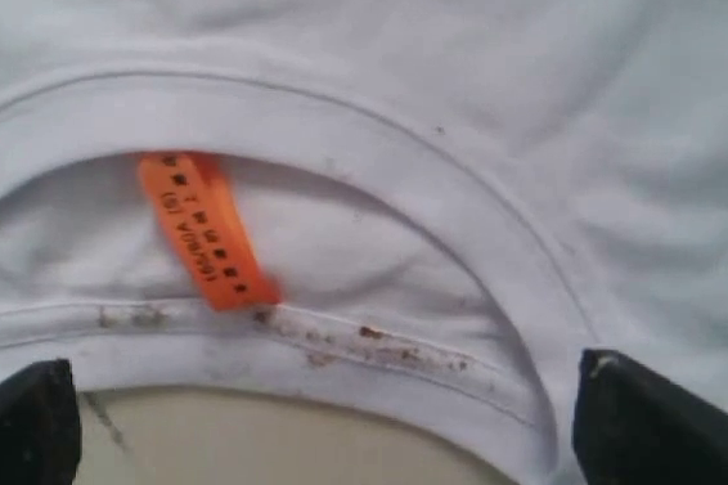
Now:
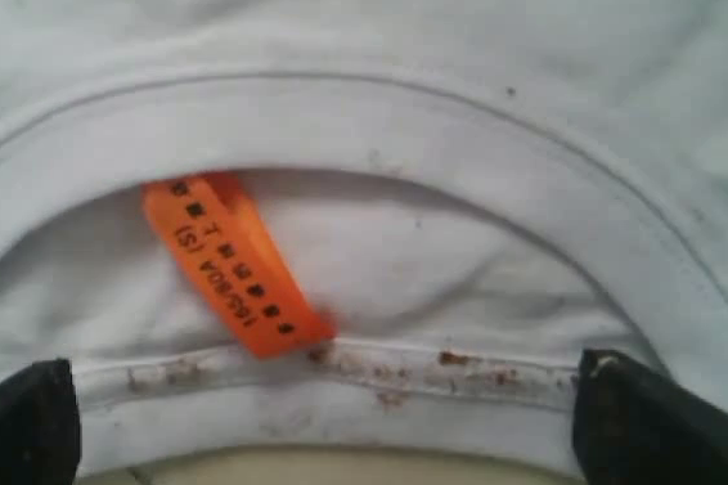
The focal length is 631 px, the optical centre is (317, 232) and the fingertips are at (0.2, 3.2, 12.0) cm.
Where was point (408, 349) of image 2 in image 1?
[335, 320]
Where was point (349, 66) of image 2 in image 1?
[319, 87]
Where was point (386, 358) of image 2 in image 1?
[317, 325]
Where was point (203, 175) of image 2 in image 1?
[190, 153]
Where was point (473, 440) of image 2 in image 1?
[379, 402]
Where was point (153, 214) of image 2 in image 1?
[144, 177]
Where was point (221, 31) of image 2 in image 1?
[219, 41]
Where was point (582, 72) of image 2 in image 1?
[495, 125]
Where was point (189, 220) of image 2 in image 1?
[173, 187]
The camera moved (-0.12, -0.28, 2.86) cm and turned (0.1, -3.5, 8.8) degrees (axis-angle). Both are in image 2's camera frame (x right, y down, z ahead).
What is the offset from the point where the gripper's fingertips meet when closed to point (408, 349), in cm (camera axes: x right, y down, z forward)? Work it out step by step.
Same point in image 1: (335, 320)
Lens distortion: small
With the camera's turn undone = (335, 320) rotated by (-0.1, 3.5, -8.8) degrees = (387, 315)
Disparity in y = 315 − 349 = -34 px
Pixels from centre = 315 − 232 = 83 px
Depth = (focal length × move down − pixels from centre × move ahead) ÷ disparity = (631 × (-0.28) − 83 × 2.86) ÷ (-34) = (-176.68 − 237.38) ÷ (-34) = -414.06 ÷ (-34) = 12.2 cm
Right of the camera = (x − centre x) × depth ÷ focal length = (408 − 317) × 12.2 ÷ 631 = 1.8 cm
Down from the camera = (y − centre y) × depth ÷ focal length = (349 − 232) × 12.2 ÷ 631 = 2.3 cm
From the fingertips = (right, down, depth) − fingertips = (1.8, 2.3, 12.2) − (0.2, 3.2, 12.0) = (1.6, -0.9, 0.2) cm
Between the fingers? maybe
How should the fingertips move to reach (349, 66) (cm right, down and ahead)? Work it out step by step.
Same point in image 1: (319, 87)
Lens distortion: small
With the camera's turn undone = (319, 87) rotated by (-0.1, 3.5, -8.8) degrees = (335, 86)
Disparity in y = 86 − 66 = 20 px
Pixels from centre = 86 − 232 = -146 px
Depth = (focal length × move down − pixels from centre × move ahead) ÷ disparity = (631 × (-0.28) − (-146) × 2.86) ÷ 20 = (-176.68 − (-417.56)) ÷ 20 = 240.88 ÷ 20 = 12.0 cm
Right of the camera = (x − centre x) × depth ÷ focal length = (349 − 317) × 12.0 ÷ 631 = 0.6 cm
Down from the camera = (y − centre y) × depth ÷ focal length = (66 − 232) × 12.0 ÷ 631 = -3.2 cm
From the fingertips = (right, down, depth) − fingertips = (0.6, -3.2, 12.0) − (0.2, 3.2, 12.0) = (0.4, -6.4, 0.0) cm
Between the fingers? no
